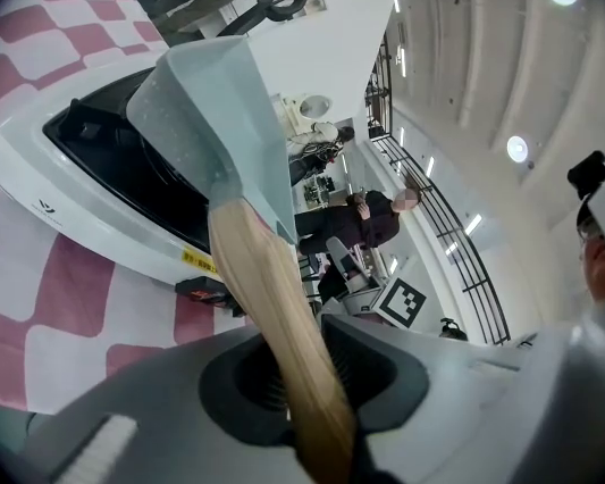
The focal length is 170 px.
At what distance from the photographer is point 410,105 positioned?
5.459 meters

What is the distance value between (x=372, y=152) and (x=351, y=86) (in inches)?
108.57

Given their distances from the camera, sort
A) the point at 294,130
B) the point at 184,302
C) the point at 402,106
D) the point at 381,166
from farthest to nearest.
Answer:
the point at 402,106 > the point at 381,166 > the point at 294,130 > the point at 184,302

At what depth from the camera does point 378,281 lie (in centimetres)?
23.4

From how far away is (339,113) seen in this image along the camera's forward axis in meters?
3.005

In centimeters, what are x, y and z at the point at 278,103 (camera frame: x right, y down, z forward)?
(-42.8, -232.5, 240.7)

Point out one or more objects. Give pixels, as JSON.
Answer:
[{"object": "handle", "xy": [271, 313]}, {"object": "pan", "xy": [219, 108]}, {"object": "stove", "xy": [78, 192]}]

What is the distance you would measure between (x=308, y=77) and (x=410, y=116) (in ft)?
20.345

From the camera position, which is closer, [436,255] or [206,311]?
[206,311]

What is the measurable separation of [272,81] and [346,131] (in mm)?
1825

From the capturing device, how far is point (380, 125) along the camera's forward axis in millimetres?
4898

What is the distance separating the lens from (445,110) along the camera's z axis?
4117 millimetres

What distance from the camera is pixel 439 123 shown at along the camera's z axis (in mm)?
4535

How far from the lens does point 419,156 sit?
6333 mm

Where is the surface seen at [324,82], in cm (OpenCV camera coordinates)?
(35.6, -289.0, 239.0)

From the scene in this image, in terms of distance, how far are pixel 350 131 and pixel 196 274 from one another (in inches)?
90.26

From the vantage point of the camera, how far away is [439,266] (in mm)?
3039

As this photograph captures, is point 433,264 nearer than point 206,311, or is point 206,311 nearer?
point 206,311
